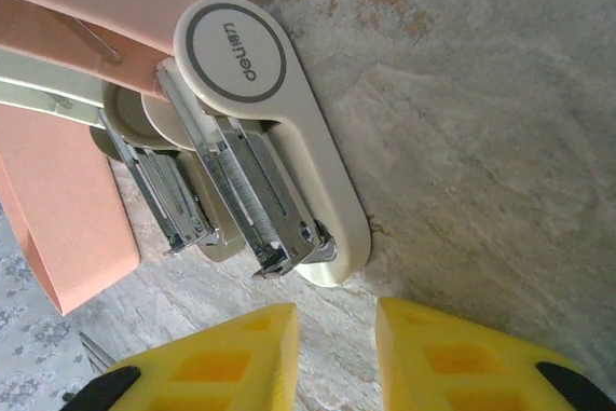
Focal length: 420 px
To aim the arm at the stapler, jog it 0.053 m left and 0.054 m up.
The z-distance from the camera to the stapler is 0.085 m.
